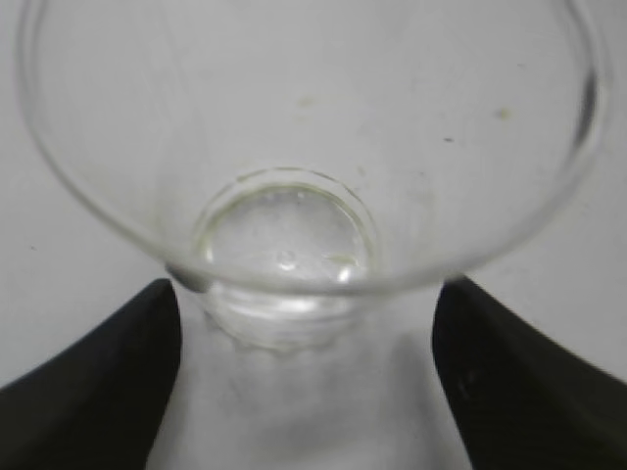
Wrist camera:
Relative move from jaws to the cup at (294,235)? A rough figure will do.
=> Left by 0 cm, up by 1 cm, forward by 3 cm.
